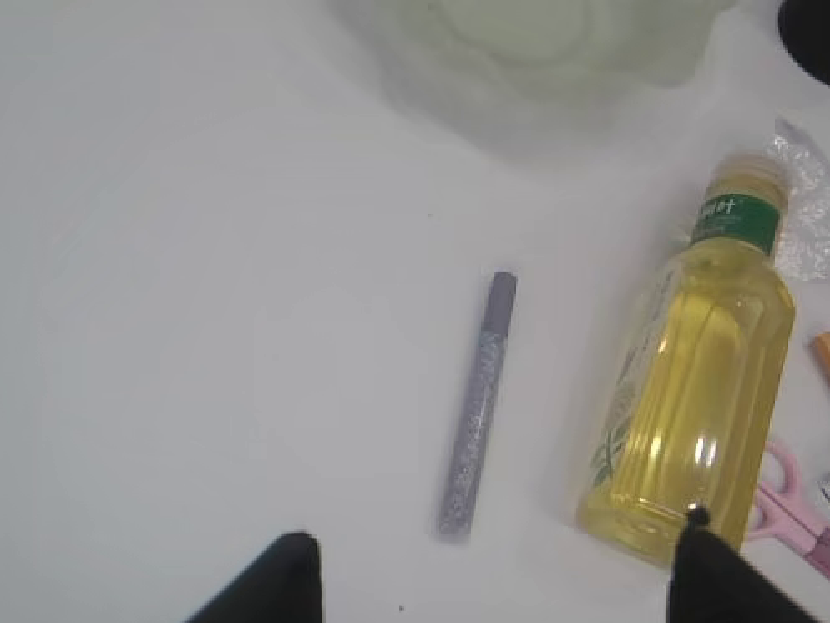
required jaw opening for the bottle at pixel x=687, y=426 (inches) = 2.5
the bottle at pixel x=687, y=426 depth from viewpoint (inches) = 13.0
the bottle at pixel x=687, y=426 size along longest axis (inches) = 7.9
